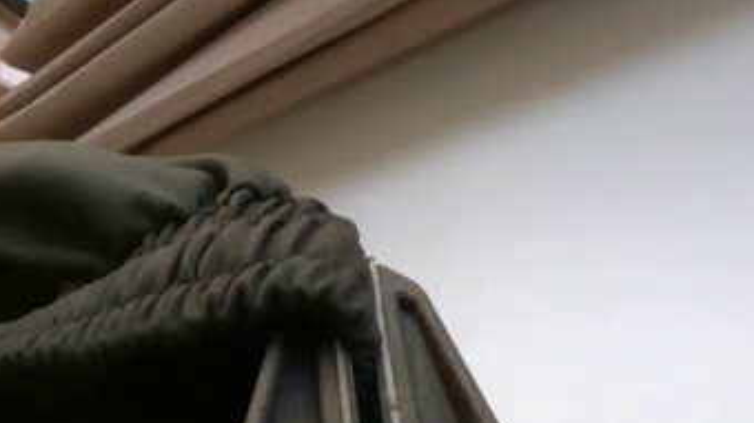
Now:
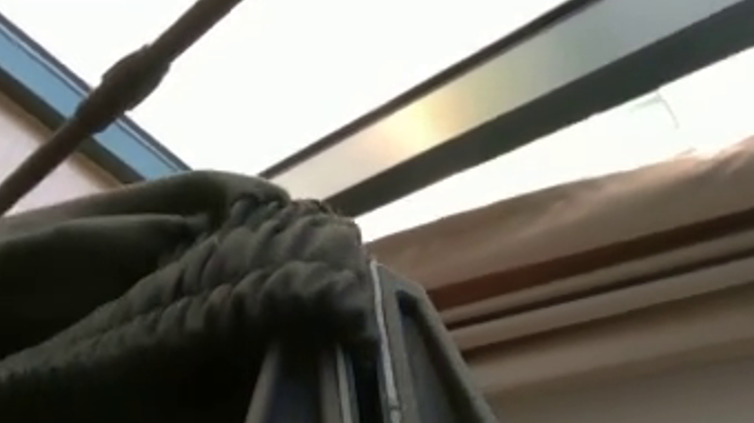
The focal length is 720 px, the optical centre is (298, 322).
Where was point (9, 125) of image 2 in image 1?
out of view
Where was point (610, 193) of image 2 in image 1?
out of view
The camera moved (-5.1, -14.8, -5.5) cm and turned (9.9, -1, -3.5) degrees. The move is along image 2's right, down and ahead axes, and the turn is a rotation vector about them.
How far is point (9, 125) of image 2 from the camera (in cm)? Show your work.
Same point in image 1: out of view, so can't triangulate
Depth by eye: about 127.7 cm
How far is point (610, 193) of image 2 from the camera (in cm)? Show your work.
Same point in image 1: out of view, so can't triangulate
Depth by eye: about 94.1 cm
